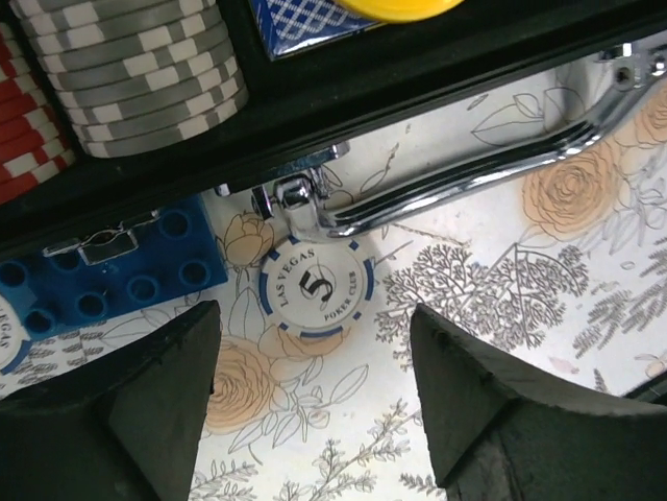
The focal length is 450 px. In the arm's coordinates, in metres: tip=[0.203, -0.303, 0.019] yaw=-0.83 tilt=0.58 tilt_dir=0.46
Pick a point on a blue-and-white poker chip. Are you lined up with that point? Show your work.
Blue-and-white poker chip: at (317, 276)
Where the gripper would land: (307, 303)
Error right in the picture ≈ 0.003 m
Error up in the picture ≈ 0.009 m
Picture right, in the arm's axes = (cos(yaw), sin(yaw)) = (cos(-0.83), sin(-0.83)) = (0.675, -0.738)
Picture up, in the arm's axes = (-sin(yaw), cos(yaw)) = (0.738, 0.675)
Move = error right × picture right + error up × picture up = 0.003 × (0.675, -0.738) + 0.009 × (0.738, 0.675) = (0.009, 0.004) m
Target = tip + move = (0.203, -0.303) + (0.009, 0.004) = (0.212, -0.299) m
Distance to move = √(0.009² + 0.004²) = 0.010 m
Lined up (within 0.02 m)? 0.010 < 0.02, so yes
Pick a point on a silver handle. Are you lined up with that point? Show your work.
Silver handle: at (658, 57)
Where the gripper would land: (307, 303)
Error right in the picture ≈ 0.087 m
Error up in the picture ≈ 0.078 m
Picture right, in the arm's axes = (cos(yaw), sin(yaw)) = (cos(-0.83), sin(-0.83)) = (0.675, -0.738)
Picture up, in the arm's axes = (-sin(yaw), cos(yaw)) = (0.738, 0.675)
Move = error right × picture right + error up × picture up = 0.087 × (0.675, -0.738) + 0.078 × (0.738, 0.675) = (0.116, -0.012) m
Target = tip + move = (0.203, -0.303) + (0.116, -0.012) = (0.319, -0.315) m
Distance to move = √(0.116² + (-0.012)²) = 0.117 m
Lined up (within 0.02 m)? 0.117 ≥ 0.02, so no
